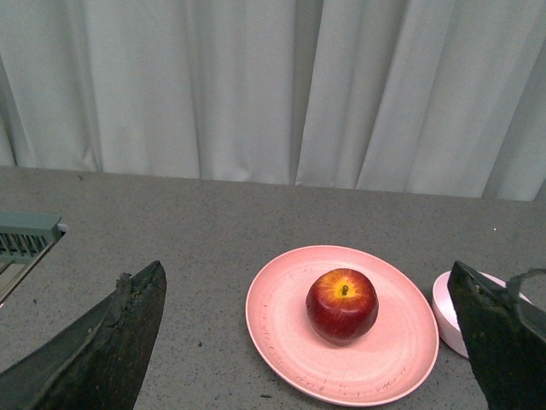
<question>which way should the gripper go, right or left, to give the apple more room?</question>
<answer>left</answer>
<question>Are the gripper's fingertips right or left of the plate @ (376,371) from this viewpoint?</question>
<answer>left</answer>
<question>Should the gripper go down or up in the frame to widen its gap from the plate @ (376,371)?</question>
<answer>up</answer>
